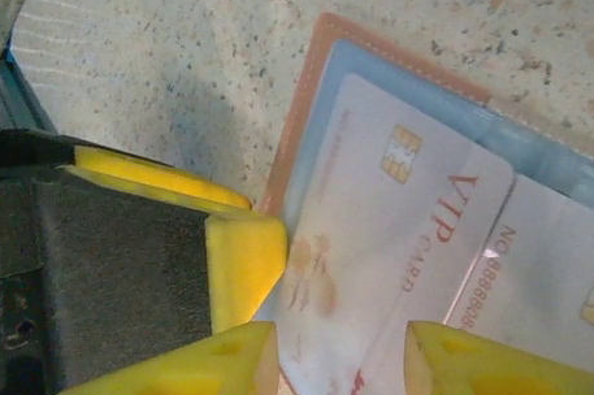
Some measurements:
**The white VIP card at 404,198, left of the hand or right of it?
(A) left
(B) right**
B

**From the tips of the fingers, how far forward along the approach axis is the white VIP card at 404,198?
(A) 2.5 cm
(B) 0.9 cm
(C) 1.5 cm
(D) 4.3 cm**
D

